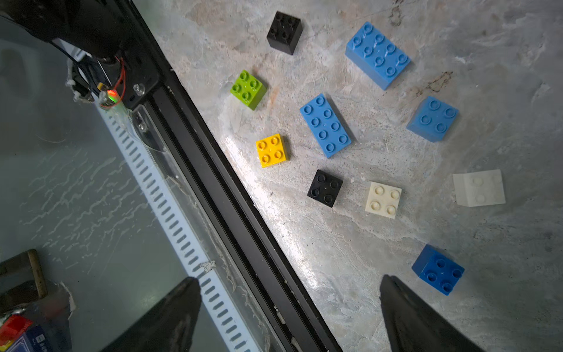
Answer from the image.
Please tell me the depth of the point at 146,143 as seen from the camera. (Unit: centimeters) 28.9 cm
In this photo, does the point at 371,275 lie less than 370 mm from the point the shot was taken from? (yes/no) yes
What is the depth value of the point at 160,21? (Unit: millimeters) 278 mm
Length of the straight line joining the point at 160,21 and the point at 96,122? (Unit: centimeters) 17.4 cm
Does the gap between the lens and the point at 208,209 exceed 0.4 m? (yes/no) no
